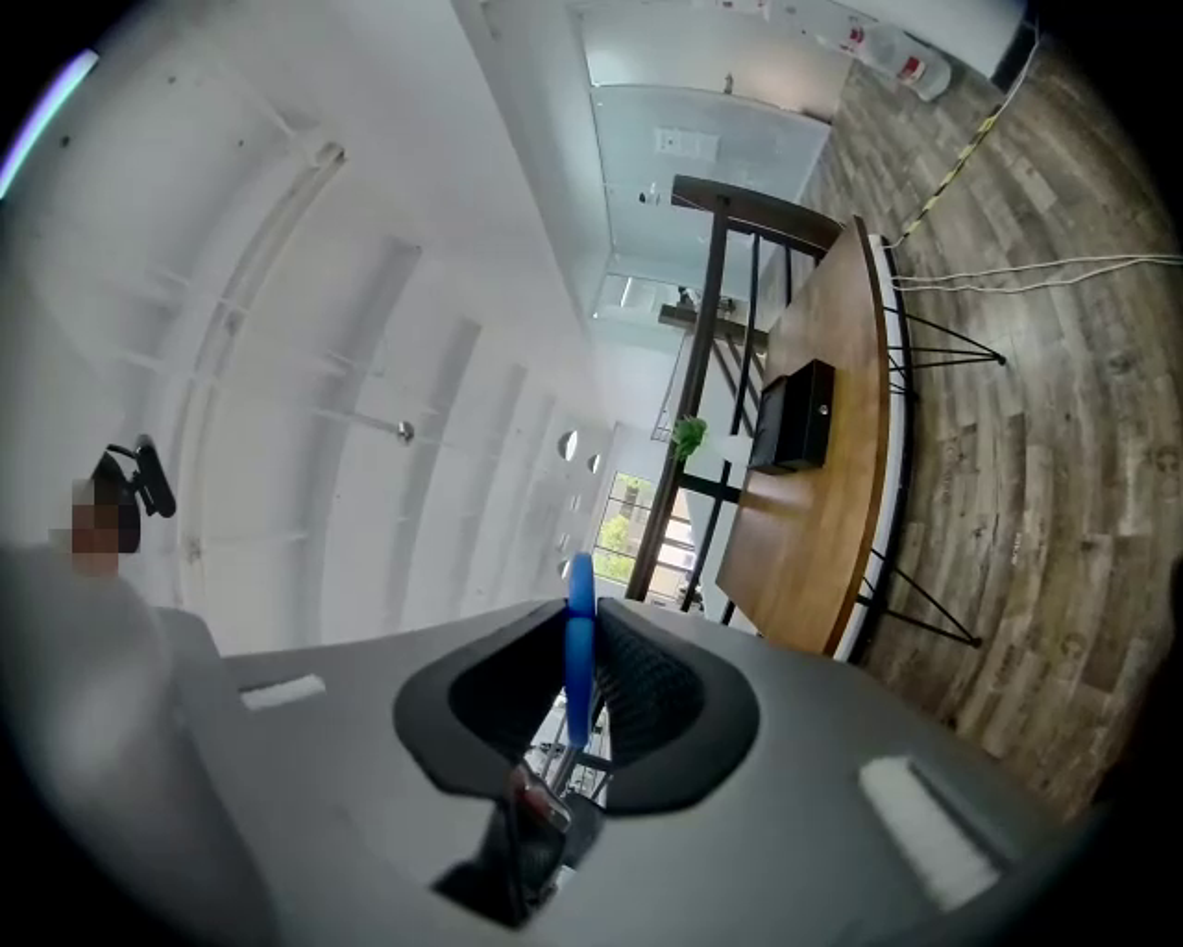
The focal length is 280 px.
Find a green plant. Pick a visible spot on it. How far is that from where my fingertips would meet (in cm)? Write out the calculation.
Where the fingertips would meet: pixel (569, 599), depth ≈ 10.7 cm
Green plant: pixel (688, 435), depth ≈ 91.6 cm
Forward = object depth - fingertip depth = 91.6 - 10.7 = 80.9 cm
Right of the fingertips ≈ 35.2 cm
Down from the fingertips ≈ -16.3 cm
Total distance = √(forward² + right² + down²) = √(80.9² + 35.2² + (-16.3)²) = 89.7 cm
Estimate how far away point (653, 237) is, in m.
3.410
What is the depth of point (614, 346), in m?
3.988
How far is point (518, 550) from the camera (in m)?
6.353
